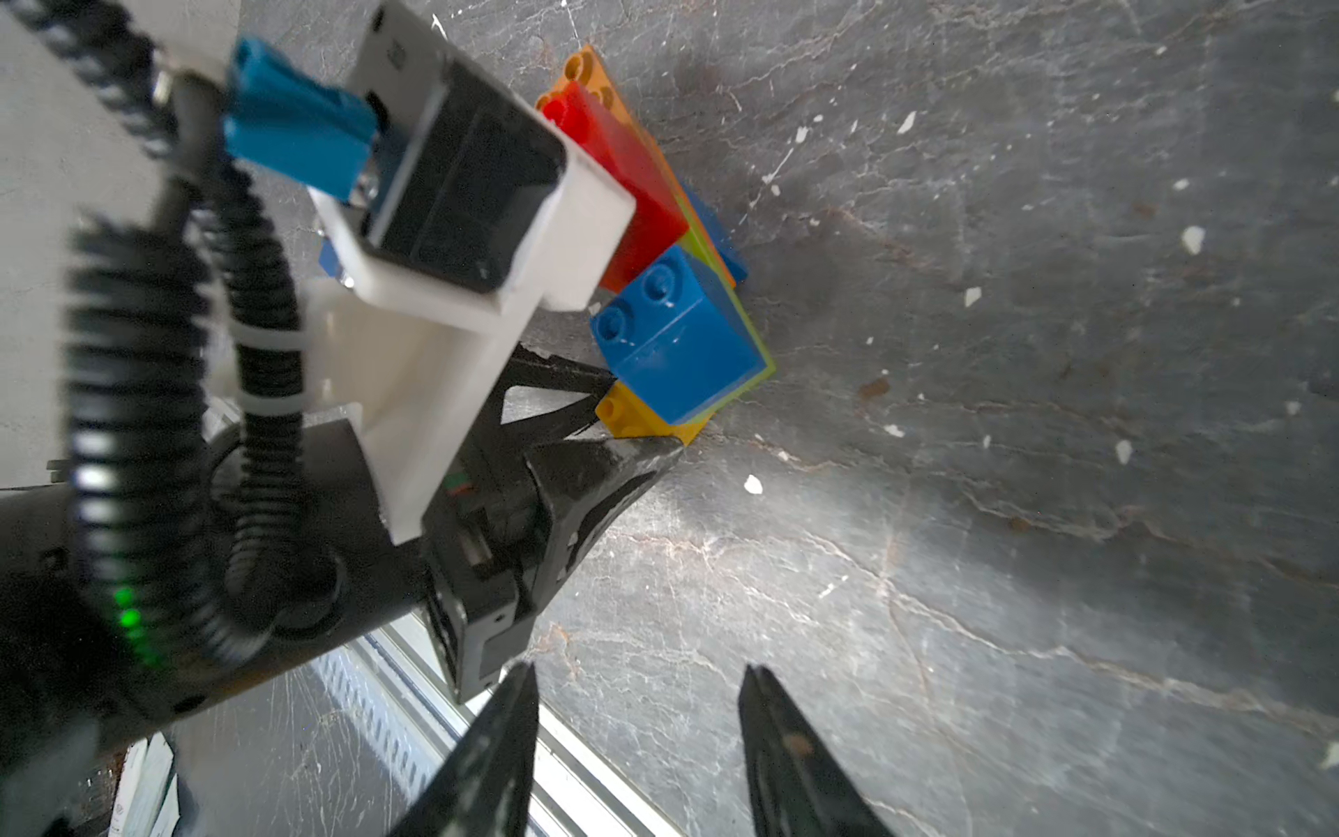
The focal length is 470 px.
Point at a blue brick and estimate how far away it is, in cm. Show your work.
Location: (671, 333)
Edges: (633, 281), (722, 399)
Apparent size = sqrt((722 - 633)**2 + (399 - 281)**2) = 148 px
Real size ~ 4.0 cm
Distance from the camera = focal length * real size / apparent size = 470 * 4.0 / 148 = 12.7 cm
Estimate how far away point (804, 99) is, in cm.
18.7
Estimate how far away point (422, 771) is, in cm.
31.0
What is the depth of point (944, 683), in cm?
16.1
